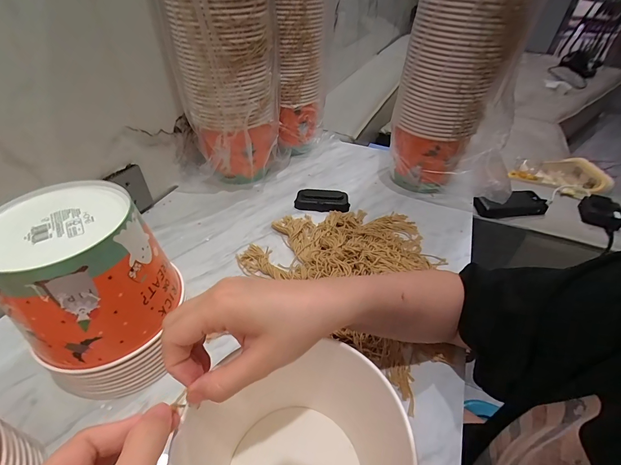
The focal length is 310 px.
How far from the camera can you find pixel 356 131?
59.26 inches

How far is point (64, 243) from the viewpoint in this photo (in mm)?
274

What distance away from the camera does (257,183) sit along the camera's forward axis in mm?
682

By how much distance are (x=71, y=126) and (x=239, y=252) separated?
309 mm

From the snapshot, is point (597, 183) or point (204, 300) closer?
point (204, 300)

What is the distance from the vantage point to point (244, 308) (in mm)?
213

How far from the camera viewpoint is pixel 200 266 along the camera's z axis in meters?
0.51

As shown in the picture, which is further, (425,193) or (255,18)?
(425,193)

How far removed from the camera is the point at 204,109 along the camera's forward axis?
1.857ft

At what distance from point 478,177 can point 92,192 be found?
0.61 m

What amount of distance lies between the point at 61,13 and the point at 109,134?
6.48 inches

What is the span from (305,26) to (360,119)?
0.85m

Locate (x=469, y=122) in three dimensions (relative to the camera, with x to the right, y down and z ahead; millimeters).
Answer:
(282, -196, 557)

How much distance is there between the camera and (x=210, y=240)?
0.56 meters

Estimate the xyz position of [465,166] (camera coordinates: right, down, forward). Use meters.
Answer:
(0.295, -0.125, 0.596)

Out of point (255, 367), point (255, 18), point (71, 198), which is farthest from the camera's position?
point (255, 18)

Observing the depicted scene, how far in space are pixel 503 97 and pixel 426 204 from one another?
0.22m

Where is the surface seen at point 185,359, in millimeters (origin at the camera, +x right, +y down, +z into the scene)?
(-89, 91, 224)

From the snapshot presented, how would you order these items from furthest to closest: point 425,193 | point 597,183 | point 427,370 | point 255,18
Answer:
1. point 597,183
2. point 425,193
3. point 255,18
4. point 427,370

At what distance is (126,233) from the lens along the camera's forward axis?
11.44 inches

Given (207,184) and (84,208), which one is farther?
(207,184)

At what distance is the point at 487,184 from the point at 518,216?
8.23 inches

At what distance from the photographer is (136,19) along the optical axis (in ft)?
1.63
